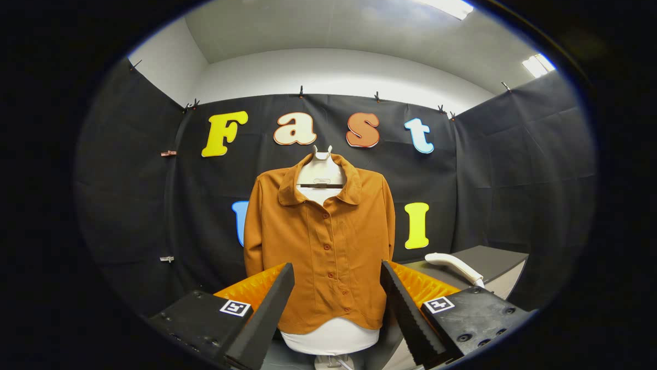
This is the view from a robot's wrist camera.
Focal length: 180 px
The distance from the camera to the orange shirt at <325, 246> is 45.9 cm.
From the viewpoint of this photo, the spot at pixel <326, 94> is 102.8 cm away.
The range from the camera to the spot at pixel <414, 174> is 101.4 cm.
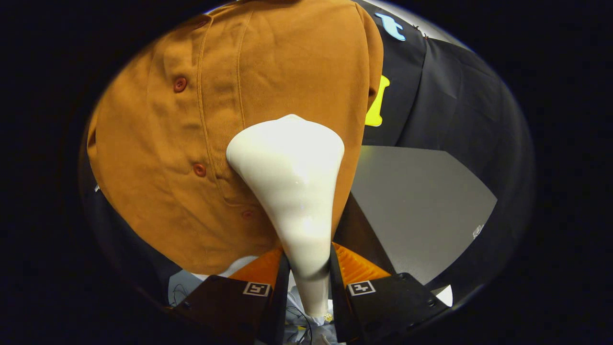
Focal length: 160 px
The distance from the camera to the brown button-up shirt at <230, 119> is 11.2 cm.
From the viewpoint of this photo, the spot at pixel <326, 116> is 13.8 cm away.
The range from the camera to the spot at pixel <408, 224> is 17.1 cm.
